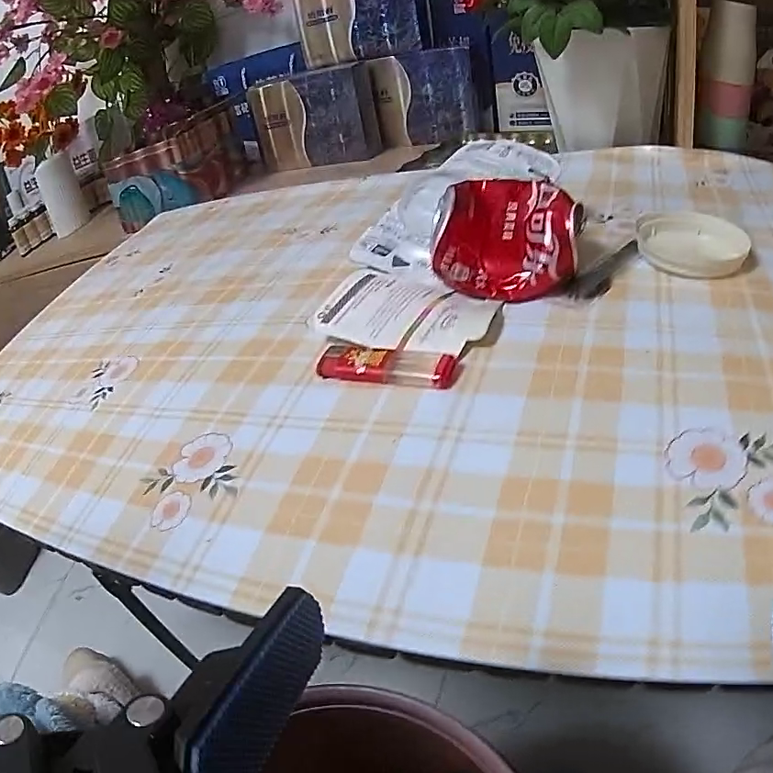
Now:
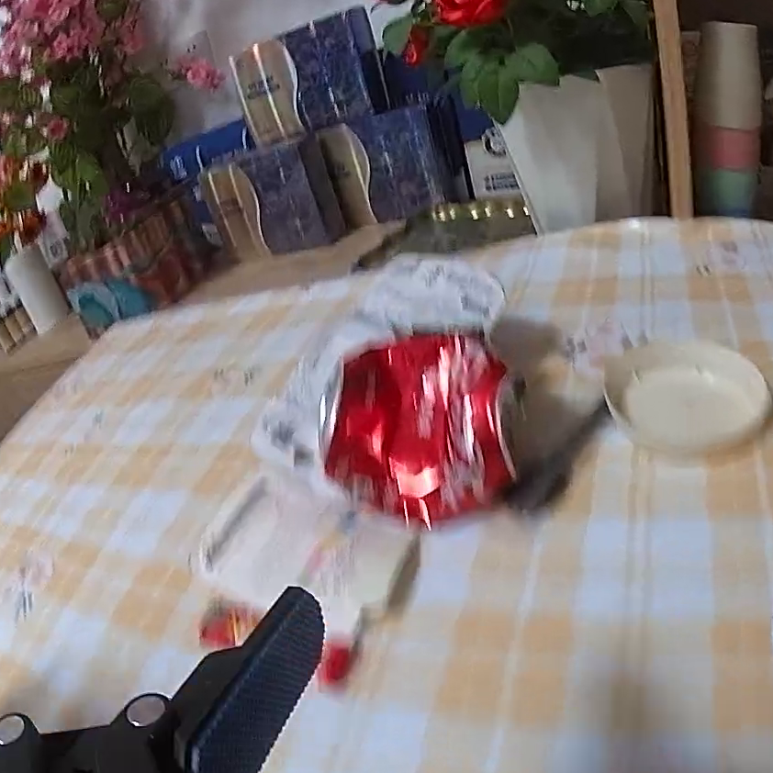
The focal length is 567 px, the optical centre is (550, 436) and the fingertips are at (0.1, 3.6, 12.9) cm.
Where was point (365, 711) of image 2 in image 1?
[471, 398]
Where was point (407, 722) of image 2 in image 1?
[506, 402]
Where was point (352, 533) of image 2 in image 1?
[451, 301]
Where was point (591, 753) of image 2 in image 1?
[646, 412]
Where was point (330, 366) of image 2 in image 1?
[435, 194]
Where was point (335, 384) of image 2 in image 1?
[448, 196]
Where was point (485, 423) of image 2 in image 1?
[561, 226]
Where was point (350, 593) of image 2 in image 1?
[455, 332]
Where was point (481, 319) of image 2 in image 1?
[545, 179]
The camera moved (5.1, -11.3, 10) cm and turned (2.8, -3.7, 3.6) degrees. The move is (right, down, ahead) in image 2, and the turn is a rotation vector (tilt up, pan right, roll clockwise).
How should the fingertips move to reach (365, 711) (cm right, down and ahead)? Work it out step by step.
Match in image 1: (471, 398)
Lens distortion: too large to triangulate
Depth ~ 19.9 cm
Right of the camera ~ -7.4 cm
Down from the camera ~ 11.0 cm
Offset = (right, down, depth) - fingertips = (-7.4, 11.0, 19.9) - (0.1, 3.6, 12.9) = (-7.5, 7.4, 7.0) cm
Between the fingers? no
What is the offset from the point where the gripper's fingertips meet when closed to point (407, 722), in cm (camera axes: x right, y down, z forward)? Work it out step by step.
Match in image 1: (506, 402)
Lens distortion: too large to triangulate
Depth ~ 19.5 cm
Right of the camera ~ -5.6 cm
Down from the camera ~ 11.1 cm
Offset = (right, down, depth) - fingertips = (-5.6, 11.1, 19.5) - (0.1, 3.6, 12.9) = (-5.7, 7.5, 6.6) cm
Between the fingers? no
